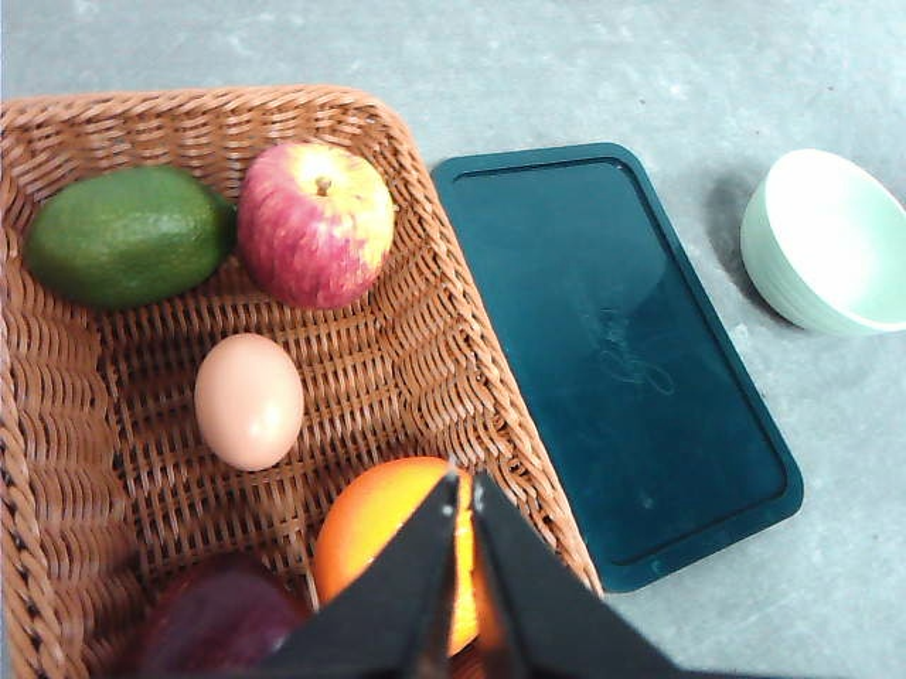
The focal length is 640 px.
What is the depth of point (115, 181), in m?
0.267
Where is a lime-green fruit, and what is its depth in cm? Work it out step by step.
Position in the image: (123, 239)
Opposite edges: (113, 171), (146, 303)
Size in pixels = sqrt((146 - 113)^2 + (303 - 171)^2) = 136 px
Actual size ≈ 5.6 cm
Depth = focal length * actual size / size in pixels = 640 * 5.6 / 136 = 26.4 cm
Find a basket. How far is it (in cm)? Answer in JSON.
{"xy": [118, 498], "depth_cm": 26.4}
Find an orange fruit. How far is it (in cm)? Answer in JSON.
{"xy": [382, 498], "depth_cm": 25.0}
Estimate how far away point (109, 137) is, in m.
0.292
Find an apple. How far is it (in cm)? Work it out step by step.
Position in the image: (316, 205)
Opposite edges: (316, 143), (316, 307)
Size in pixels = 307 - 143 = 164 px
Actual size ≈ 7.6 cm
Depth = focal length * actual size / size in pixels = 640 * 7.6 / 164 = 29.7 cm
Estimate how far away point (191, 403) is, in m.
0.293
